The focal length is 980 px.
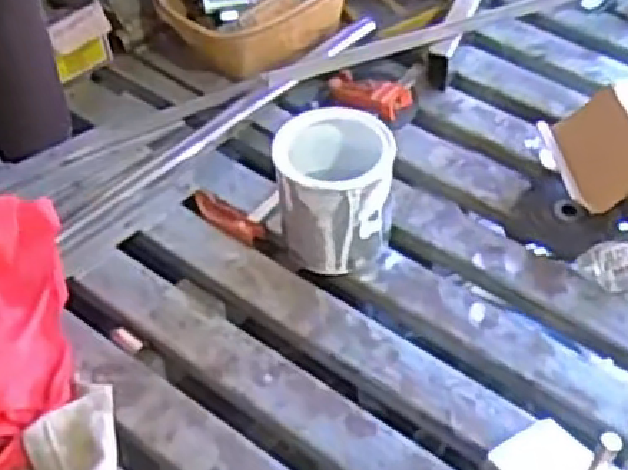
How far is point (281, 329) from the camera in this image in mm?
836

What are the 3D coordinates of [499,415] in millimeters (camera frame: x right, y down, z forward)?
(144, 140, 752)

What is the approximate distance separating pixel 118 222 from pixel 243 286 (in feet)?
0.452

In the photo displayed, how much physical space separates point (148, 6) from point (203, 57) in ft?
0.273

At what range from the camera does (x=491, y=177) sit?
3.089 feet

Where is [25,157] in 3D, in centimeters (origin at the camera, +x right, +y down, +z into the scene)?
(-26.8, -7.2, 92.9)

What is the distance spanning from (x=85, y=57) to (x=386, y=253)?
39.2 cm

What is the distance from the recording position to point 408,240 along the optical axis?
35.01 inches

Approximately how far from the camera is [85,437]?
29.10 inches

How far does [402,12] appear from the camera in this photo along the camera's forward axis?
1.106 meters

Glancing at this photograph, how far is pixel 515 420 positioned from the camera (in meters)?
0.750

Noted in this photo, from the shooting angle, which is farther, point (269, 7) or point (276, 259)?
point (269, 7)

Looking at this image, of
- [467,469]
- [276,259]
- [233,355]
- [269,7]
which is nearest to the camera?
[467,469]

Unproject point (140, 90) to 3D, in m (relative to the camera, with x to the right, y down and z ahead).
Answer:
(-0.184, -0.154, 1.054)

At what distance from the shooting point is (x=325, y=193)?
793mm

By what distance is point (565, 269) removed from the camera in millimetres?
864

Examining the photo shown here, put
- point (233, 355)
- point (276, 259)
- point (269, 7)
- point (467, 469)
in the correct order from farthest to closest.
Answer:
1. point (269, 7)
2. point (276, 259)
3. point (233, 355)
4. point (467, 469)

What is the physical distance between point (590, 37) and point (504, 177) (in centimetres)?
26.2

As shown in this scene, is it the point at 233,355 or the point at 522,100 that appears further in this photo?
the point at 522,100

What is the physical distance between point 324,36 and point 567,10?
28.9 centimetres

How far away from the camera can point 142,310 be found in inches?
32.89

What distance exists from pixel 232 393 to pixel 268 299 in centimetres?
9.6

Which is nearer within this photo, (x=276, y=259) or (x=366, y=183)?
(x=366, y=183)
